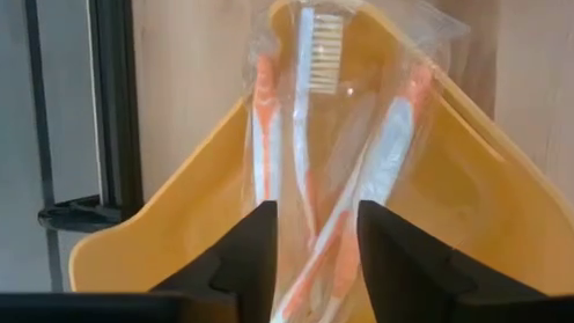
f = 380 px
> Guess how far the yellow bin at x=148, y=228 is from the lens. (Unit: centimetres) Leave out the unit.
20.7
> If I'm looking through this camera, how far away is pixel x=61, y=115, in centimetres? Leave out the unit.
156.6
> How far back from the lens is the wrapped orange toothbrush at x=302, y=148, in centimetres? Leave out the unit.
13.9
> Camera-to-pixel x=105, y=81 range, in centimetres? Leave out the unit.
25.5
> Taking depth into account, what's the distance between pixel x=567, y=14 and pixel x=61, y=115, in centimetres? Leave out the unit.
177.1
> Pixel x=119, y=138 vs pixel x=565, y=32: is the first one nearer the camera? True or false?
false
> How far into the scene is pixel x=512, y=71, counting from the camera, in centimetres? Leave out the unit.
17.0
